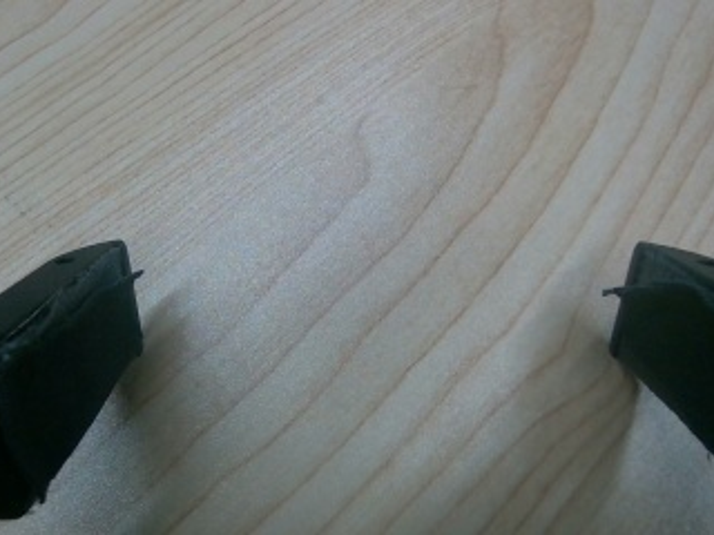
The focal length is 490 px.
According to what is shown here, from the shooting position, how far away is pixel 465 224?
0.108m

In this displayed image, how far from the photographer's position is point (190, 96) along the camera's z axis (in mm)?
119

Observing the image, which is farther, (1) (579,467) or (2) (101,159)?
(2) (101,159)

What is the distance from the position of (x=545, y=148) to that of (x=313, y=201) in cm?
5.7

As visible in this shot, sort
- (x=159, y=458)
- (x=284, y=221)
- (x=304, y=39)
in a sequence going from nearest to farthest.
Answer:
(x=159, y=458) → (x=284, y=221) → (x=304, y=39)

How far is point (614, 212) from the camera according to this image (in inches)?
4.33

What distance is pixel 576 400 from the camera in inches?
3.67

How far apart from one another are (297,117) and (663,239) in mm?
88

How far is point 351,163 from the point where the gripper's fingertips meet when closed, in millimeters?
27

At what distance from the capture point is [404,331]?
0.097 m

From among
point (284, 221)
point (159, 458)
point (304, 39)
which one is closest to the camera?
point (159, 458)

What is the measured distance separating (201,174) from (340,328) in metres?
0.048

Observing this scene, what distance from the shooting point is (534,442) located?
9.0 centimetres

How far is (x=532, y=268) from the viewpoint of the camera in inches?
4.09

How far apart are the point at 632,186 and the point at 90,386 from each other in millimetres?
117

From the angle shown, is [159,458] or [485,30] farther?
[485,30]

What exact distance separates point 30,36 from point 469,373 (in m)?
0.140

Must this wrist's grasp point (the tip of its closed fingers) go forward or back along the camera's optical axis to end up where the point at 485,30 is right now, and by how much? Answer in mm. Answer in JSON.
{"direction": "forward", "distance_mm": 19}

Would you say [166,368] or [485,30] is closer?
[166,368]

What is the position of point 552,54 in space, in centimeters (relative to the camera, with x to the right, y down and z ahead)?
(5.1, -5.6, 12.8)

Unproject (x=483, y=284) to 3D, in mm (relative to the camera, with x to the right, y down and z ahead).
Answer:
(26, 3, 102)

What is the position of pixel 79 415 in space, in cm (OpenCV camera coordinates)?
(-3.8, 2.0, 6.4)

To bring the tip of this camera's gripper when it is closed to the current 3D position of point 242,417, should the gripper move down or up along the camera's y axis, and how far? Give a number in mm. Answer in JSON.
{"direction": "down", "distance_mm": 26}

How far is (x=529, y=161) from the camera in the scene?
0.115 metres

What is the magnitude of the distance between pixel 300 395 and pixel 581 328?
0.058 m

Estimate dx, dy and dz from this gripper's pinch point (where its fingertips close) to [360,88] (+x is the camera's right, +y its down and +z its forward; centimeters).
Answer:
(-0.5, -4.7, 1.0)

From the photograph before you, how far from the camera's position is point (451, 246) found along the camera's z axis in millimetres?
105
